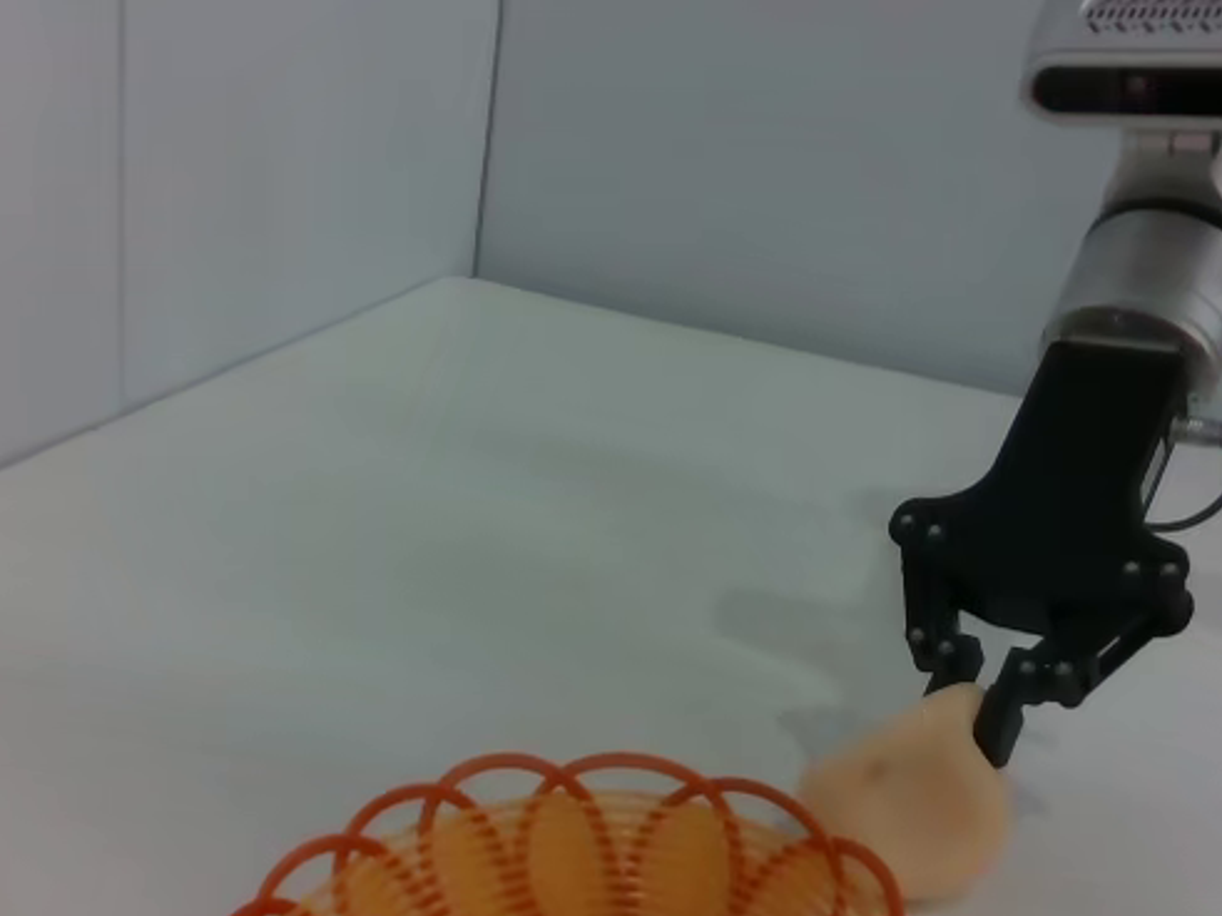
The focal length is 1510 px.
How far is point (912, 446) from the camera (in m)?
0.810
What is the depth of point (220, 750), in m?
0.465
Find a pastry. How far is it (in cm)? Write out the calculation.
Pixel: (909, 800)
Endpoints: (880, 728), (975, 883)
Apparent span = sqrt((975 - 880)**2 + (883 - 728)**2) = 182 px
Actual span ~ 5.1 cm
Depth = focal length * actual span / apparent span = 1510 * 5.1 / 182 = 42.3 cm
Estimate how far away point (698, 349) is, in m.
0.922
